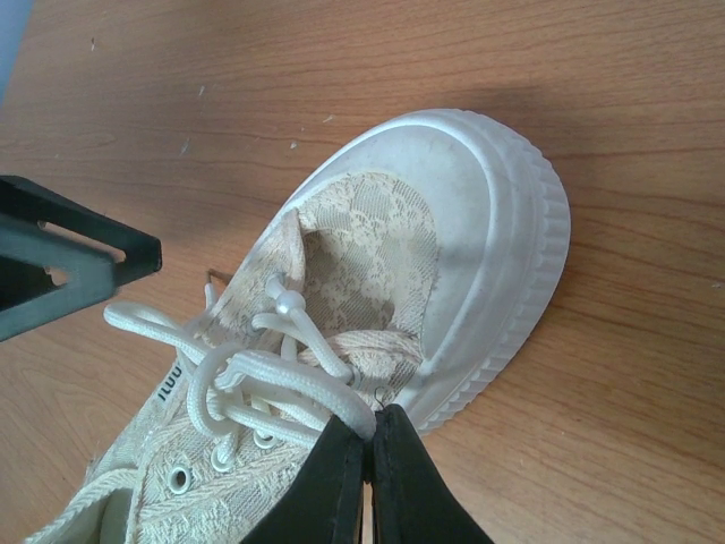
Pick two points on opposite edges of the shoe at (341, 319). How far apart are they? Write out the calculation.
Real size ≈ 20.1 cm
Endpoints: (69, 504), (555, 175)
Apparent size = √((555 - 69)² + (504 - 175)²) = 587 px
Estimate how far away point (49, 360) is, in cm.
34.3
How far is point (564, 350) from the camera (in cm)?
14.5
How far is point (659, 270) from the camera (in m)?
0.135
